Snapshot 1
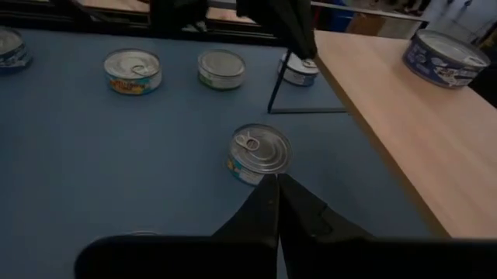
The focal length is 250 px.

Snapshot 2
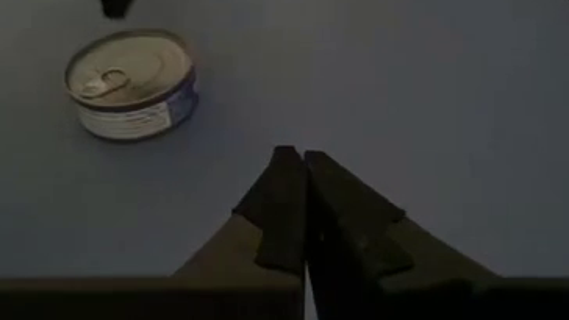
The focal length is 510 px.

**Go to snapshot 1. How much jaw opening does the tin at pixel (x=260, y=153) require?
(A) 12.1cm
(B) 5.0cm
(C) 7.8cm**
(C)

